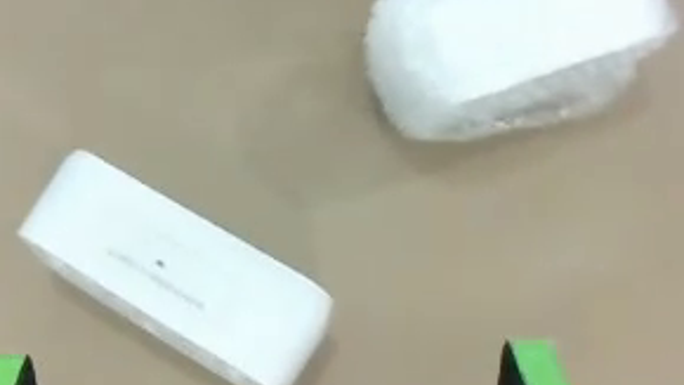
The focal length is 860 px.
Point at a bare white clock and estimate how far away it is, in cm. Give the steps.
Position in the image: (175, 275)
Edges: (38, 196), (311, 355)
Size in the image = sqrt((311 - 38)**2 + (355 - 196)**2) = 316 px
True size ~ 13.6 cm
Distance = focal length * true size / size in the image = 860 * 13.6 / 316 = 37.0 cm
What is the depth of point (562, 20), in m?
0.389
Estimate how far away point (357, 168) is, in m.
0.446
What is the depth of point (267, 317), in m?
0.338
